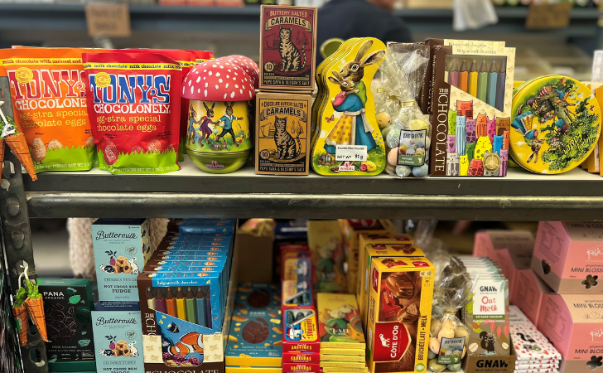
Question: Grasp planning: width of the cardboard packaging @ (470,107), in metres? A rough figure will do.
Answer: ~0.12 metres

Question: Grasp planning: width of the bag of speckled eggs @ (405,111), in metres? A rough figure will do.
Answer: ~0.07 metres

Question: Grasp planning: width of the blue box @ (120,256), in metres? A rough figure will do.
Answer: ~0.08 metres

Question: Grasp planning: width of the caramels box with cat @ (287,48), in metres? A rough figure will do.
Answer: ~0.07 metres

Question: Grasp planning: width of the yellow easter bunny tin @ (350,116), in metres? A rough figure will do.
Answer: ~0.08 metres

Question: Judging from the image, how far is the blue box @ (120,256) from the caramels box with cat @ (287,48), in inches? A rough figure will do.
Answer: ~15 inches

